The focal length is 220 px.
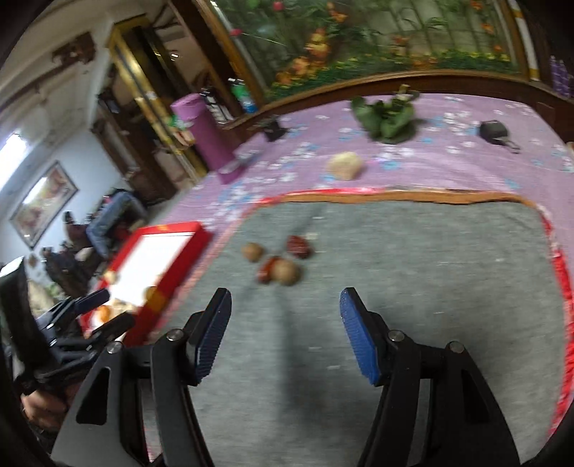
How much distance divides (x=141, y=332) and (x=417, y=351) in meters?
0.29

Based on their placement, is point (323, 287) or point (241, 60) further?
point (241, 60)

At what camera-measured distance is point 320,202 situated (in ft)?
0.86

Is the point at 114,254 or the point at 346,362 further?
the point at 114,254

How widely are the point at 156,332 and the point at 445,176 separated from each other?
0.40m

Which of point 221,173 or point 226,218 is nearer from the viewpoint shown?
point 226,218

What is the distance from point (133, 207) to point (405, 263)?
13.165ft

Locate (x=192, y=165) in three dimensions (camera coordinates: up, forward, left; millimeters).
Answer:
(763, 2111, 972)

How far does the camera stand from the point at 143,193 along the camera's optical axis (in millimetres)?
3678

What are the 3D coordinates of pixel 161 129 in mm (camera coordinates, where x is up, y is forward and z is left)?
(1163, 1923, 1331)

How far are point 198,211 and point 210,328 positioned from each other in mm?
402

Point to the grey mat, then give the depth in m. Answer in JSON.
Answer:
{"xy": [431, 273], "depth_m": 0.145}

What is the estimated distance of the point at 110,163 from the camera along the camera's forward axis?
3656 mm

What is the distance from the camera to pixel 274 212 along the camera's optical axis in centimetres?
28.9

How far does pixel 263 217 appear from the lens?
291 mm

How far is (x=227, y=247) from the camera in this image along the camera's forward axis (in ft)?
0.93

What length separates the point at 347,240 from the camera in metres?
0.21

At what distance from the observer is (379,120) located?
31.4 centimetres
